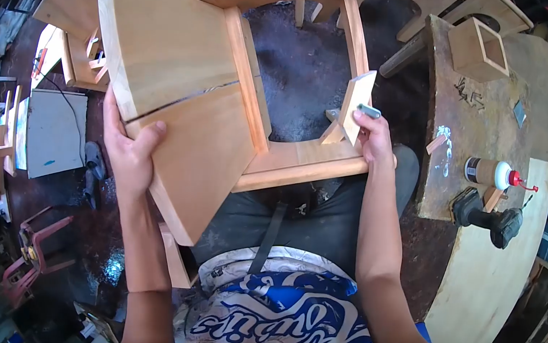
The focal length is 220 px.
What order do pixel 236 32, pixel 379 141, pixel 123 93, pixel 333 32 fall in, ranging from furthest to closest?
pixel 333 32
pixel 236 32
pixel 379 141
pixel 123 93

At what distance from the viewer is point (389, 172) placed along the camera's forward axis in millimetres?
383

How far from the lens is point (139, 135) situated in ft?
0.706

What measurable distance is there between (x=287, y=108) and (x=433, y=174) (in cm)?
69.2

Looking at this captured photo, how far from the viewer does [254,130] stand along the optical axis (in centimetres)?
56.2

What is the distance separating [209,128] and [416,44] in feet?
2.365

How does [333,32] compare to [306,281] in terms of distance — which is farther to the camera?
[333,32]

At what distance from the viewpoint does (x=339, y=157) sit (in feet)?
1.588

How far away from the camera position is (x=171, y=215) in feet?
0.907

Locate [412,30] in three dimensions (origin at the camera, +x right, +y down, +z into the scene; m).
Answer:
(0.620, -0.651, 0.704)

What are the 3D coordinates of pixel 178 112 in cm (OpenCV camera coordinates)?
(-13.3, -8.4, 28.3)

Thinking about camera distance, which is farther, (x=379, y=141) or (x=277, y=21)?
(x=277, y=21)

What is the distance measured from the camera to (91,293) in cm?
134.7

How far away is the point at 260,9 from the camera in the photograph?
0.942m

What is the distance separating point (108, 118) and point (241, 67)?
1.194 feet

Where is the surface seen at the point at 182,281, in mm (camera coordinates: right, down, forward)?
(-451, 533, 925)

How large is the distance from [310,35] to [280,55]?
0.191 m

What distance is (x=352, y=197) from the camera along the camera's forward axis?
484mm

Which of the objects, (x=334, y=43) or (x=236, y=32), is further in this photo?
(x=334, y=43)

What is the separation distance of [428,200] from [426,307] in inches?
51.93

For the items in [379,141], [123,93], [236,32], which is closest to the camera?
[123,93]

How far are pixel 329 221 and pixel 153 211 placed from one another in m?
0.352

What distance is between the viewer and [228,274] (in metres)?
0.436
